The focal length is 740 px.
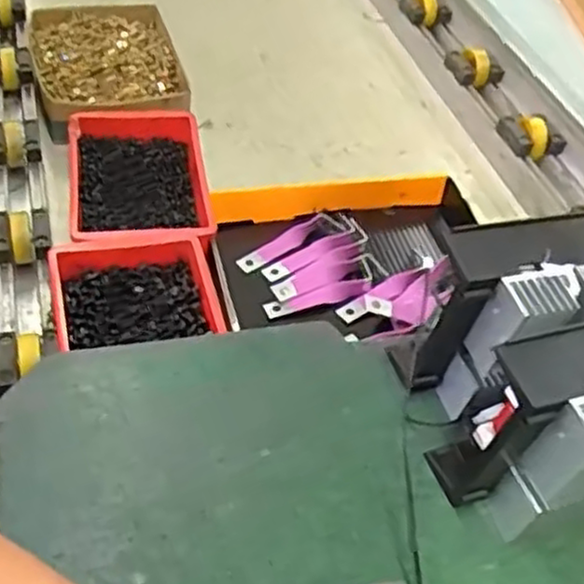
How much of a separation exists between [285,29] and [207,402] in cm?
70.1

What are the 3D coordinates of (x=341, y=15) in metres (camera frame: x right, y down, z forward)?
(0.066, -0.388, 1.072)

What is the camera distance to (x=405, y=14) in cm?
101.3

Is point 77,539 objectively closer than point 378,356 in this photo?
Yes

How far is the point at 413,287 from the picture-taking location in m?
0.70

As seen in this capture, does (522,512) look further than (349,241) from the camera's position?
No

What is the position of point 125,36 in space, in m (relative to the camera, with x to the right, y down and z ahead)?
(-0.201, -0.308, 0.880)

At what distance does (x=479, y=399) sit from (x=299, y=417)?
0.383 ft

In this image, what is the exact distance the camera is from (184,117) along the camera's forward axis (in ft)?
2.53

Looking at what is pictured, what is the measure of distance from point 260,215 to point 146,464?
338 mm

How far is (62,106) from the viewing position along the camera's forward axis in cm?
78.0

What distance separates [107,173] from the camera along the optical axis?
2.409 feet

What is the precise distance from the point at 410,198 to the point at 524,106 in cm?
23.7

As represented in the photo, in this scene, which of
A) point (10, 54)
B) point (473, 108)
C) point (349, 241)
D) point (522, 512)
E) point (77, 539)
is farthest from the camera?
point (473, 108)

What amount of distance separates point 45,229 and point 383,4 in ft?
2.08

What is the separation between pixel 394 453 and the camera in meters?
0.51

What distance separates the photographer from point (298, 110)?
92.2cm

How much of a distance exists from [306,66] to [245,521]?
69.9 centimetres

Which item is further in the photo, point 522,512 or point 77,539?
point 522,512

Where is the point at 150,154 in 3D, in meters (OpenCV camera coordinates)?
(-0.148, -0.144, 0.763)

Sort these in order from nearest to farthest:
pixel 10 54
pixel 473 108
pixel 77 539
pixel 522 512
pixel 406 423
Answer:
pixel 77 539 → pixel 522 512 → pixel 406 423 → pixel 10 54 → pixel 473 108

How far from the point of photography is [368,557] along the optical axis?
45.3cm

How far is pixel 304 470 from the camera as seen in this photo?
491 millimetres
